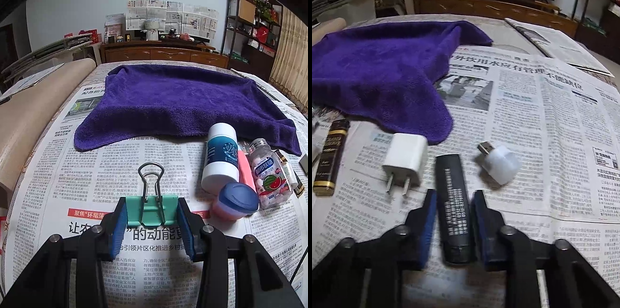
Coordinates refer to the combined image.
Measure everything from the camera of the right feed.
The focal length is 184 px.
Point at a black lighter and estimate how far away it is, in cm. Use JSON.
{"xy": [454, 208], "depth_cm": 11.5}
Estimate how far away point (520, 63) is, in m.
0.249
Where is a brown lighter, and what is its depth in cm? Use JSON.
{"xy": [330, 155], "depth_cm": 13.8}
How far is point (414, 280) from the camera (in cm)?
9.5
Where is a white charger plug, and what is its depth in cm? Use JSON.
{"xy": [405, 157], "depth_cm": 12.1}
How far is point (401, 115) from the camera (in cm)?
15.8
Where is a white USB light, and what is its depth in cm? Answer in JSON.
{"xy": [500, 165], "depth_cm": 12.5}
